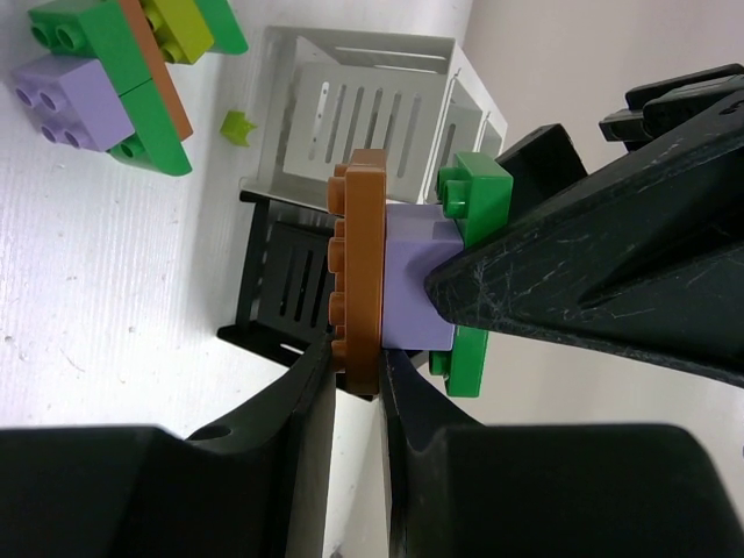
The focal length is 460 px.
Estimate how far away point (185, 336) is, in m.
0.31
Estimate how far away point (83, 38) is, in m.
0.18
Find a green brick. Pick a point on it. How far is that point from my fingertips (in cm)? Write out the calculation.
Where the fingertips would meet: at (358, 341), depth ≈ 14.9 cm
Green brick: at (154, 148), depth ≈ 21.2 cm
Forward = object depth − fingertip depth = 21.2 − 14.9 = 6.3 cm
Right of the fingertips ≈ -9.7 cm
Down from the fingertips ≈ -8.2 cm
Distance = √(forward² + right² + down²) = √(6.3² + (-9.7)² + (-8.2)²) = 14.2 cm
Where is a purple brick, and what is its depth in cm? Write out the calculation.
Pixel: (68, 90)
Opposite edges: (40, 120), (109, 84)
Apparent size = √((109 − 40)² + (120 − 84)²) = 78 px
True size ≈ 3.2 cm
Distance = focal length × true size ÷ apparent size = 460 × 3.2 ÷ 78 = 18.9 cm
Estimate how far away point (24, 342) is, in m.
0.21
